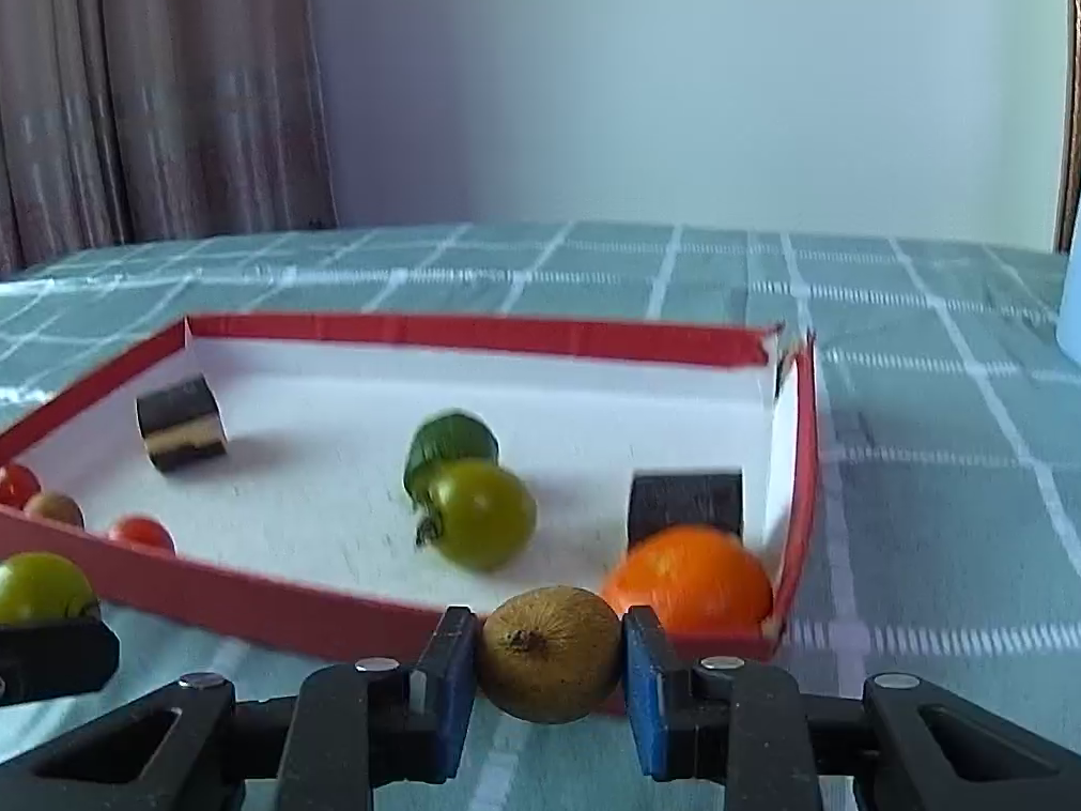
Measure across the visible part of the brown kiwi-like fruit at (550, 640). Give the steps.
Actual span ≈ 2.3 cm
Edge pixels: (550, 586), (550, 724)
Apparent span = 724 − 586 = 138 px
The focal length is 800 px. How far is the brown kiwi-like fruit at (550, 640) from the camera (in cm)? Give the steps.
Distance = focal length × actual span ÷ apparent span = 800 × 2.3 ÷ 138 = 13.3 cm
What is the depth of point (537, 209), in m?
1.261
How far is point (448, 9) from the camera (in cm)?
116.5
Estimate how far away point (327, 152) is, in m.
1.396
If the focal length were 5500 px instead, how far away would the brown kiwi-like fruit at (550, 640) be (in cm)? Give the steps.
Distance = focal length × actual span ÷ apparent span = 5500 × 2.3 ÷ 138 = 91.7 cm
